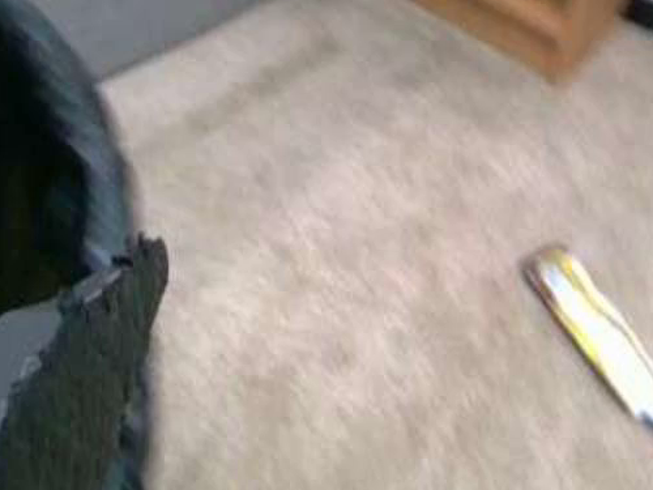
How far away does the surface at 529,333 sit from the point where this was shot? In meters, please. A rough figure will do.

0.65 meters

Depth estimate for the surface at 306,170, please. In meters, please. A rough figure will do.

0.79 meters

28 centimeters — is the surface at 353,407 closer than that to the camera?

no

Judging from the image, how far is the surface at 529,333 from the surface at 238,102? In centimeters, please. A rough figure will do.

44 centimeters

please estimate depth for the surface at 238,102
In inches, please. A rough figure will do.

34 inches

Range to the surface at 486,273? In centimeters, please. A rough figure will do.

70 centimeters

